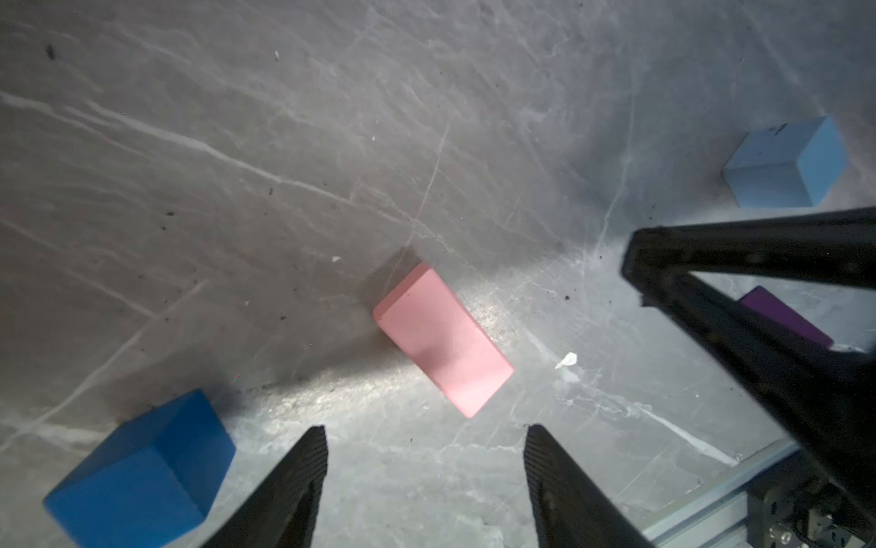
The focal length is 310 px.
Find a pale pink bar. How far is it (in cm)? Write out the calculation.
Location: (421, 314)
Edge pixels: (418, 366), (471, 316)
Span in the image = sqrt((471 - 418)**2 + (366 - 316)**2) = 73 px
Real span ~ 2.8 cm
Depth = focal length * real span / span in the image = 310 * 2.8 / 73 = 11.9 cm
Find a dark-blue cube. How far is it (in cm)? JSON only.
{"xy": [141, 489], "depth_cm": 8.9}
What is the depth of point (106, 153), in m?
0.100
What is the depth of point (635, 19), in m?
0.144
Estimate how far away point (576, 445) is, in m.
0.173
